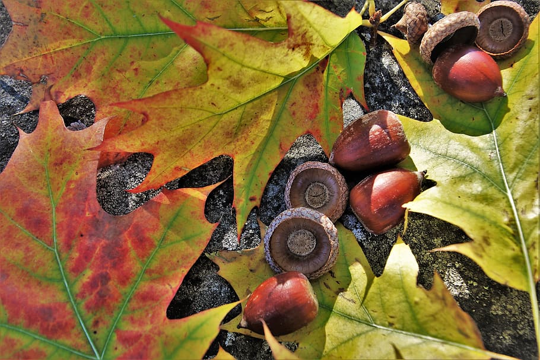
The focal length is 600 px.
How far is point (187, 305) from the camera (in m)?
0.172
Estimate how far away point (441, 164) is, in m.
0.168
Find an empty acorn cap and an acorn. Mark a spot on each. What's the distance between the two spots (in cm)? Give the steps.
Empty acorn cap: pixel (301, 242), depth ~ 16.8 cm
Acorn: pixel (371, 143), depth ~ 17.0 cm
Gap across the image ~ 3.4 cm
Depth gap = 17.0 - 16.8 = 0.2 cm
Total distance = sqrt(gap across the image**2 + depth gap**2) = sqrt(3.4**2 + 0.2**2) = 3.4 cm
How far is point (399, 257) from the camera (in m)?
0.156
